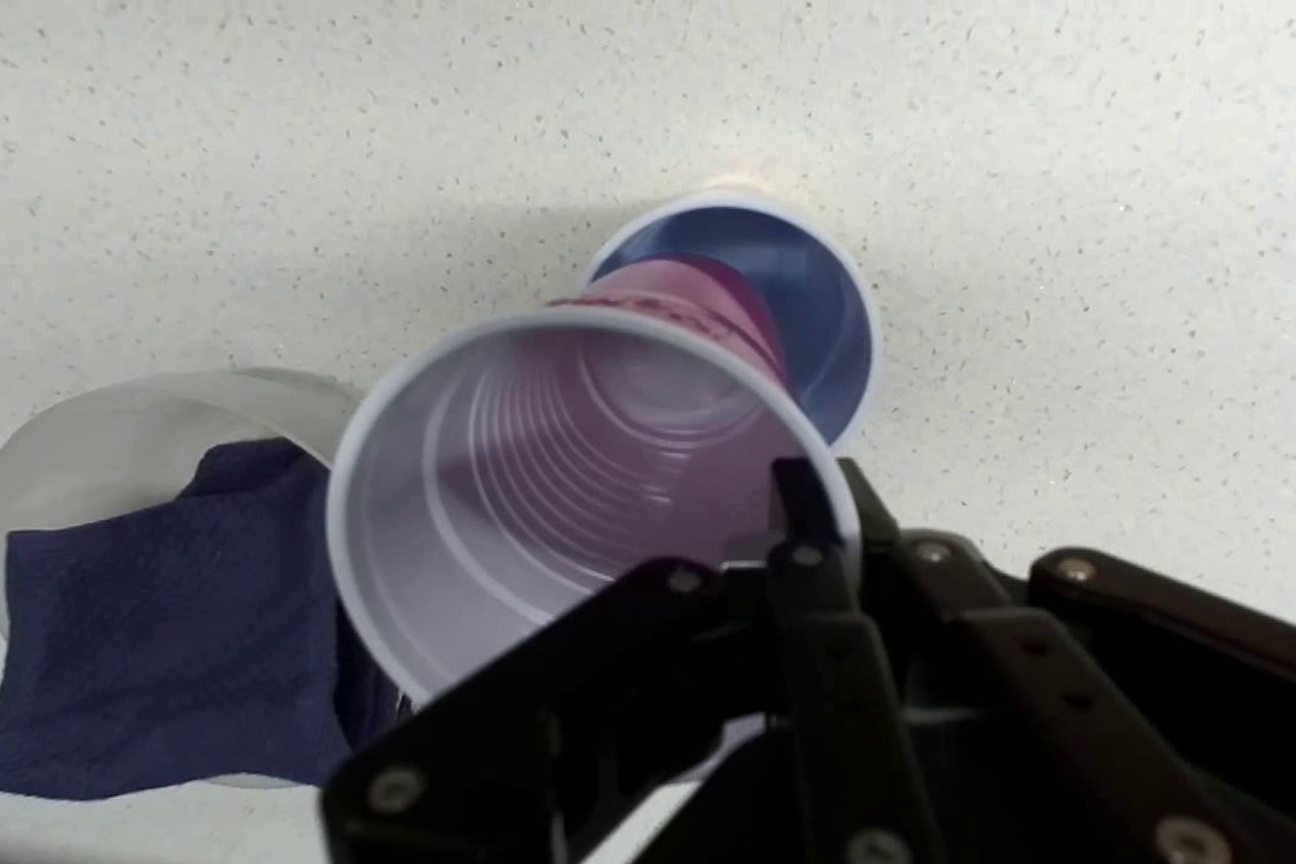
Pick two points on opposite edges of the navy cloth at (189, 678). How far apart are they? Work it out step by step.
True size ≈ 12.2 cm
Opposite edges: (177, 498), (196, 779)
Size in pixels = √((196 − 177)² + (779 − 498)²) = 282 px
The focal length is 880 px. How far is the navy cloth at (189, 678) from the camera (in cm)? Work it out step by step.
Distance from the camera = focal length × true size / size in pixels = 880 × 12.2 / 282 = 38.1 cm
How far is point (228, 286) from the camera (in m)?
0.412
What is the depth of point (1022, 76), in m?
0.338
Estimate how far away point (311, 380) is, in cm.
42.6
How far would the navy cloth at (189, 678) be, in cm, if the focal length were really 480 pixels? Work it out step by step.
Distance from the camera = focal length × true size / size in pixels = 480 × 12.2 / 282 = 20.8 cm
